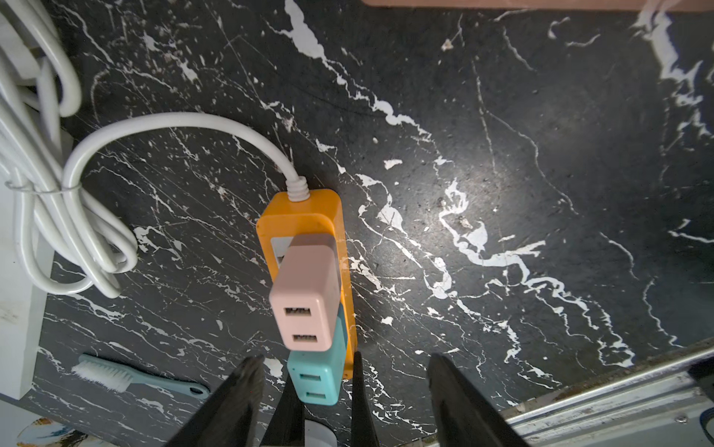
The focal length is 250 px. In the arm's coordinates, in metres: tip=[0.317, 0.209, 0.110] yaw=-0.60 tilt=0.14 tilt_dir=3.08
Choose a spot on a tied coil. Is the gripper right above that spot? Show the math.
Tied coil: pixel (77, 225)
Spot straight below the gripper: (364, 228)
Gap right in the picture ≈ -0.175 m
Gap up in the picture ≈ 0.013 m
Picture right, in the arm's axes = (cos(yaw), sin(yaw)) = (cos(-0.60), sin(-0.60)) = (0.825, -0.565)
Picture up, in the arm's axes = (-sin(yaw), cos(yaw)) = (0.565, 0.825)
Move = gap right · picture right + gap up · picture up = -0.175 · (0.825, -0.565) + 0.013 · (0.565, 0.825) = (-0.137, 0.110) m
Goal = tip + move = (0.317, 0.209) + (-0.137, 0.110) = (0.180, 0.319) m
Distance to move = √((-0.137)² + 0.110²) = 0.176 m
Lined up (within 0.02 m)? 0.176 ≥ 0.02, so no
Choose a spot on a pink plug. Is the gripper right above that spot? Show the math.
Pink plug: pixel (305, 294)
Spot straight below the gripper: (364, 228)
Gap right in the picture ≈ -0.021 m
Gap up in the picture ≈ 0.013 m, ignoring height (the point only appears below the landing spot because of the viewpoint)
Picture right, in the arm's axes = (cos(yaw), sin(yaw)) = (cos(-0.60), sin(-0.60)) = (0.825, -0.565)
Picture up, in the arm's axes = (-sin(yaw), cos(yaw)) = (0.565, 0.825)
Move = gap right · picture right + gap up · picture up = -0.021 · (0.825, -0.565) + 0.013 · (0.565, 0.825) = (-0.010, 0.023) m
Goal = tip + move = (0.317, 0.209) + (-0.010, 0.023) = (0.307, 0.232) m
Distance to move = √((-0.010)² + 0.023²) = 0.025 m
Lined up (within 0.02 m)? 0.025 ≥ 0.02, so no
